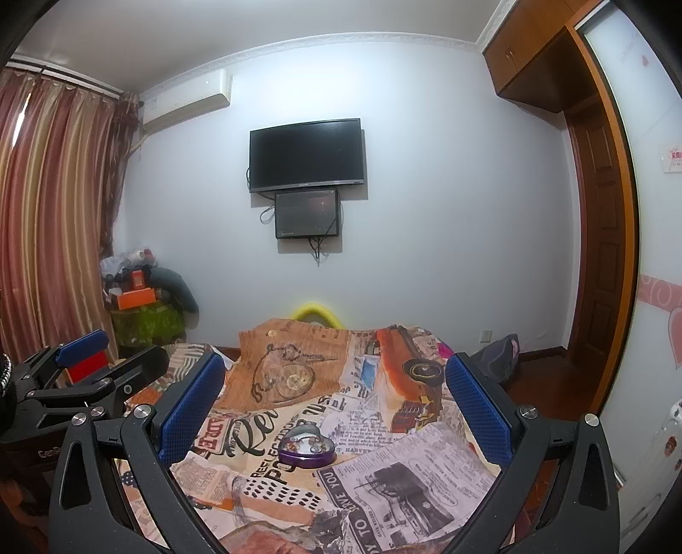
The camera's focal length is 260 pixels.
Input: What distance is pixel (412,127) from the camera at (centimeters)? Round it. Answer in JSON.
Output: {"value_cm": 146}
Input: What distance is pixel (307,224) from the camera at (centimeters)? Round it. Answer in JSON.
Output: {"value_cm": 157}
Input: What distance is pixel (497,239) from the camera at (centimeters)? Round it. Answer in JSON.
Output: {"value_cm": 152}
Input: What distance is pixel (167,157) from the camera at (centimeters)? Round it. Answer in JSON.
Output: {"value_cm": 167}
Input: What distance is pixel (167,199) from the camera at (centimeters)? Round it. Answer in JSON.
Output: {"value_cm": 172}
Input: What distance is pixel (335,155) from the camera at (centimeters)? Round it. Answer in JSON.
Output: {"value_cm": 149}
